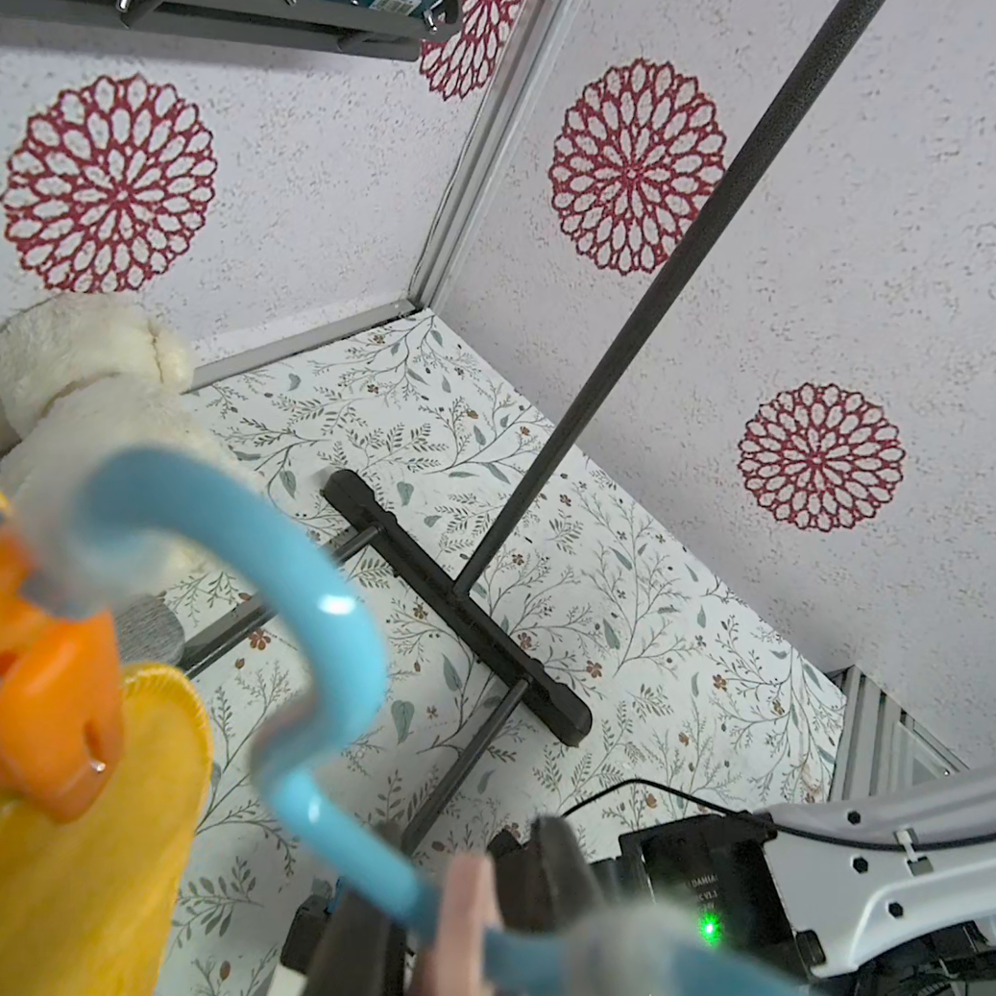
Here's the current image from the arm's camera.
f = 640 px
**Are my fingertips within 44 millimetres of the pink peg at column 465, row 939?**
Yes

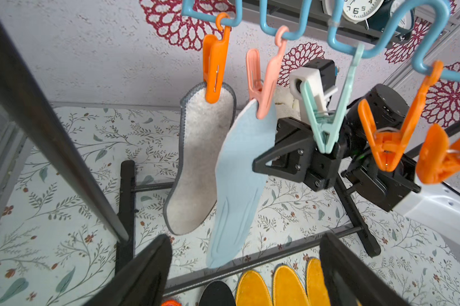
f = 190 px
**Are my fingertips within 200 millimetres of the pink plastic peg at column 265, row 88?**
Yes

